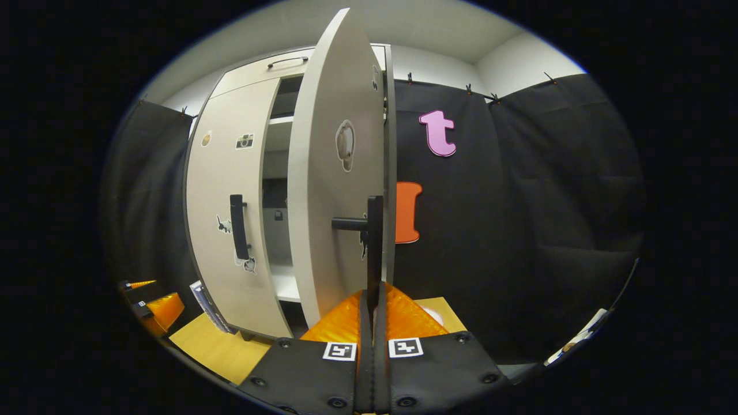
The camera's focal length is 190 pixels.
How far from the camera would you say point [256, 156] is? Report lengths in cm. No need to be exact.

About 17 cm

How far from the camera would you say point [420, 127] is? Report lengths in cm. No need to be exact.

About 40 cm

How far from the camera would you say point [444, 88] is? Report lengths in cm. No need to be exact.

About 40 cm

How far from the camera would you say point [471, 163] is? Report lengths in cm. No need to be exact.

About 43 cm

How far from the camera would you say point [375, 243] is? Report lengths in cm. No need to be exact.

About 11 cm

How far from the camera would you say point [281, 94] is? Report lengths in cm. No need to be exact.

About 21 cm

